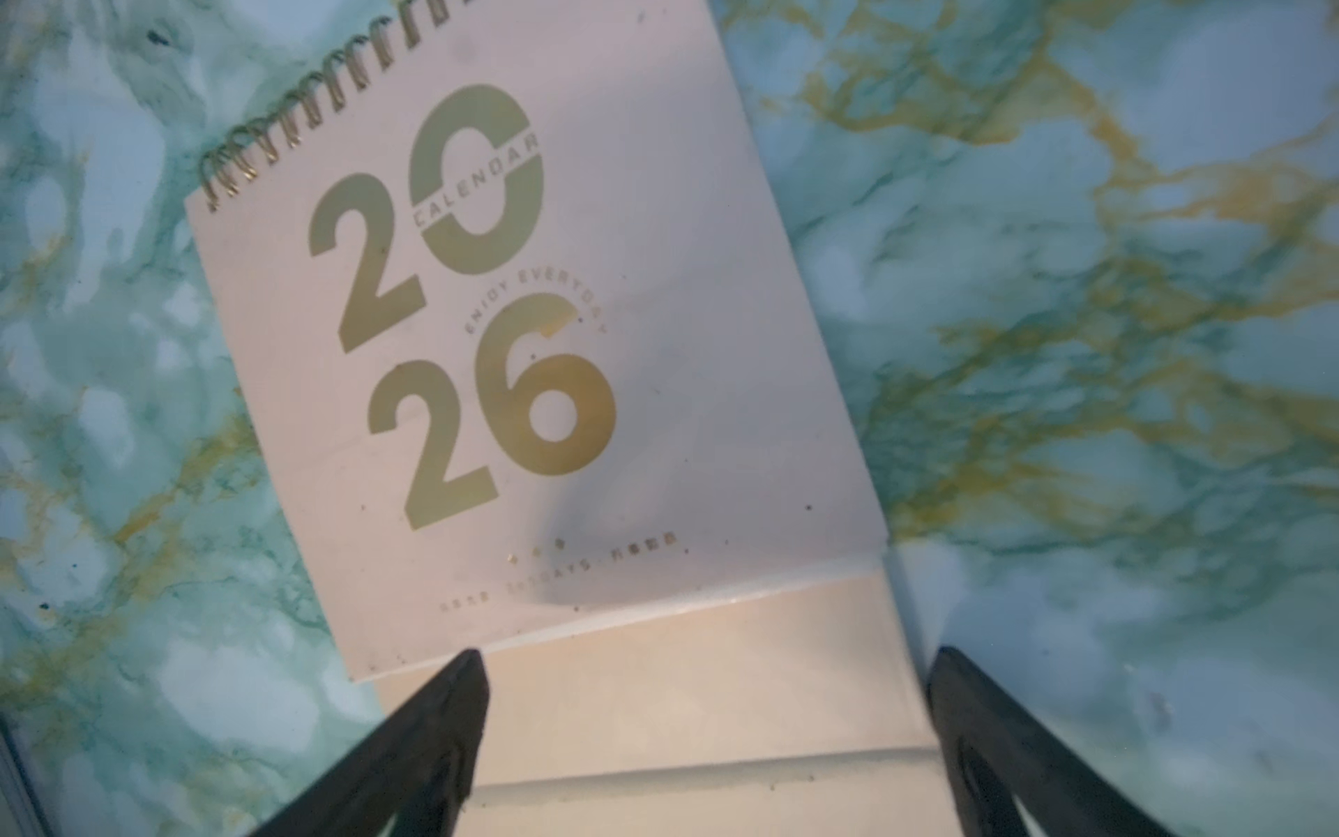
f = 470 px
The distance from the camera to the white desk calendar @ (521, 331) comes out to 10.6 centimetres.
